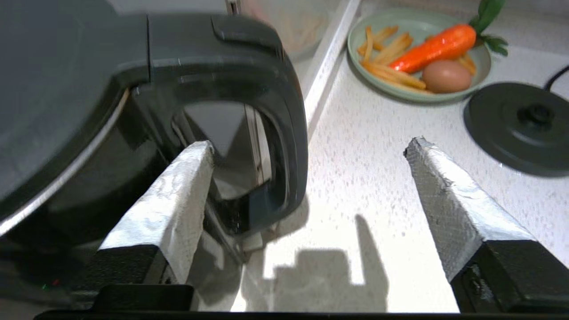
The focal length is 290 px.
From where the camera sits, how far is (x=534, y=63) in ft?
1.376

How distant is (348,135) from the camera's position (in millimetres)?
356

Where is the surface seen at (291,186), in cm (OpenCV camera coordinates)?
(0.5, 1.2, 17.1)

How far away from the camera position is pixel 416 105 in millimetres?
383

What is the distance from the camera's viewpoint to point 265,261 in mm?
274

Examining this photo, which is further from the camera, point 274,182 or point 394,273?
point 394,273

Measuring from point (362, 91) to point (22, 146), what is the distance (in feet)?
1.247

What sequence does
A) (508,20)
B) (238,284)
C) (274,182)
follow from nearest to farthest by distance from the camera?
1. (274,182)
2. (238,284)
3. (508,20)

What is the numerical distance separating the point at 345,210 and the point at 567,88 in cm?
37.7

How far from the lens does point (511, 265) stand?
0.225ft

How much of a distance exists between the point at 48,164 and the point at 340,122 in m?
0.328

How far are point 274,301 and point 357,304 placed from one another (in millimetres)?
72

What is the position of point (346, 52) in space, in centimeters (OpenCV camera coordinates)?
(9.6, -17.0, 43.4)

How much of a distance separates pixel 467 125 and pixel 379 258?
0.699 feet

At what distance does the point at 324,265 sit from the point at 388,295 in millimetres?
61

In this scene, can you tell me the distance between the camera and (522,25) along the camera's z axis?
0.426 meters

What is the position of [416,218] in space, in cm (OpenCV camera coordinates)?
(13.7, 5.5, 29.8)

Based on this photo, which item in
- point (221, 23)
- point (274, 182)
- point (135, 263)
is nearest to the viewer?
point (135, 263)

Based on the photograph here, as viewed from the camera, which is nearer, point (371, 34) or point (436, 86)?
point (436, 86)

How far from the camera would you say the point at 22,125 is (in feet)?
0.237

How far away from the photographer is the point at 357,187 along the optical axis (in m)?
0.317

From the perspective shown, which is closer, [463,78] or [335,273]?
[335,273]

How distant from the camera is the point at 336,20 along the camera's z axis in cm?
40.4
